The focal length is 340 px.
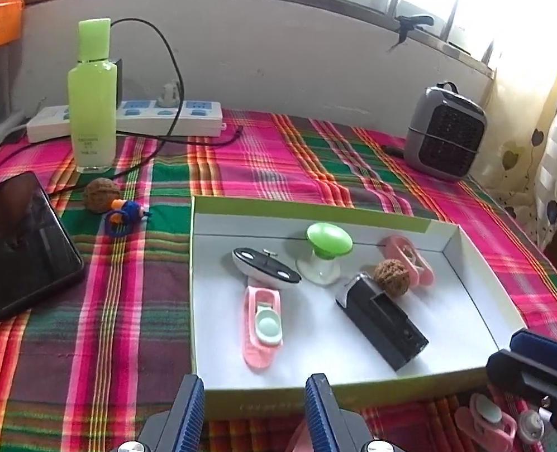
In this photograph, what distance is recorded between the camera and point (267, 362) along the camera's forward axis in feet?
0.573

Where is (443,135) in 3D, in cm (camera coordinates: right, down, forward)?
(23.6, -13.9, 44.6)

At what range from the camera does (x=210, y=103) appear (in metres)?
0.451

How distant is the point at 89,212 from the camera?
25.6 cm

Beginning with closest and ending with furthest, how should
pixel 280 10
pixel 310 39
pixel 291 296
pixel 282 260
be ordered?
1. pixel 291 296
2. pixel 282 260
3. pixel 280 10
4. pixel 310 39

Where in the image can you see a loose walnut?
(101, 192)

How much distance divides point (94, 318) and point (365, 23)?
63.4 cm

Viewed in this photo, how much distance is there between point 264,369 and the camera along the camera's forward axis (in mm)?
175

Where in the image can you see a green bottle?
(93,96)

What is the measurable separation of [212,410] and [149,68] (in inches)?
21.72

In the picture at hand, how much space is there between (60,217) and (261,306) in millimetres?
187

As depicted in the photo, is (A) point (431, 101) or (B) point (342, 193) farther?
(A) point (431, 101)

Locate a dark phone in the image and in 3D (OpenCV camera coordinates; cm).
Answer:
(22,244), at (-18.3, 0.4, 19.9)

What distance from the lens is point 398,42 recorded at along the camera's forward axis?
57.8cm

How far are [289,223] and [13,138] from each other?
0.400 meters

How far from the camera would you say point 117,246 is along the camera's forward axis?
0.754 feet

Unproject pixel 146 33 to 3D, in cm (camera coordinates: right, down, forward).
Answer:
(-20.5, -33.2, 47.8)

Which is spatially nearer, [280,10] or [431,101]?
[431,101]

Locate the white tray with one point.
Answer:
(466, 264)

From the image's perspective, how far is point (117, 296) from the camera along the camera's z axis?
7.72 inches

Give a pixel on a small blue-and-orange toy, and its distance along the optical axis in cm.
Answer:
[121, 214], 23.5 cm

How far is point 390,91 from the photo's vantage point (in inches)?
25.16
